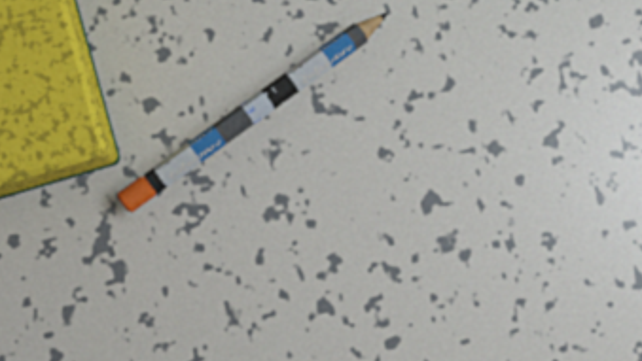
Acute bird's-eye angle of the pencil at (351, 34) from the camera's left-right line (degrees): 37 degrees
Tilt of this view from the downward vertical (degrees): 6 degrees
